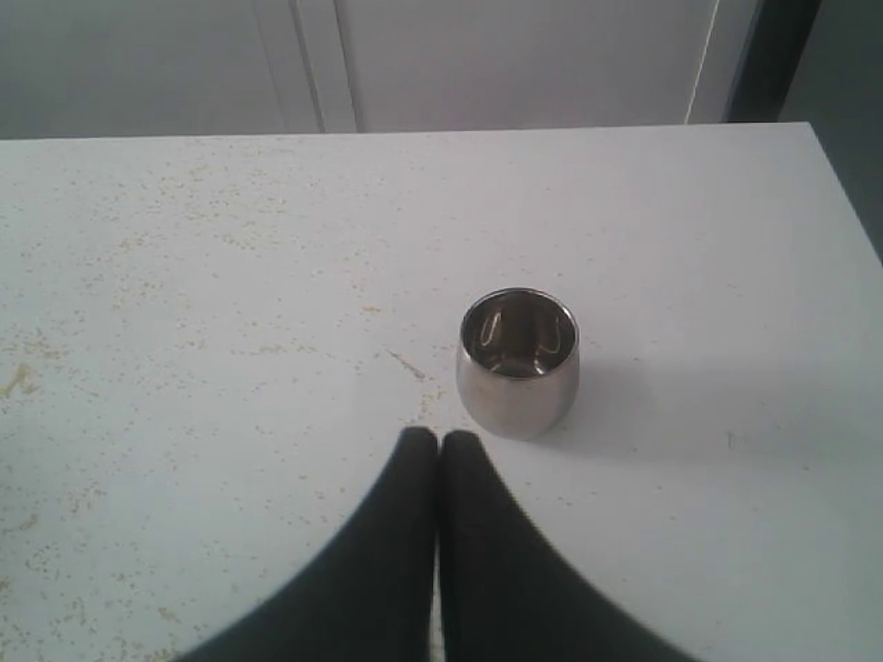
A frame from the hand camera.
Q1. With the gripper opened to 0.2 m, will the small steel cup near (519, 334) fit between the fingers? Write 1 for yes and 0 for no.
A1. 1

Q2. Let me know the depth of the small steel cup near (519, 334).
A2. Roughly 0.454 m.

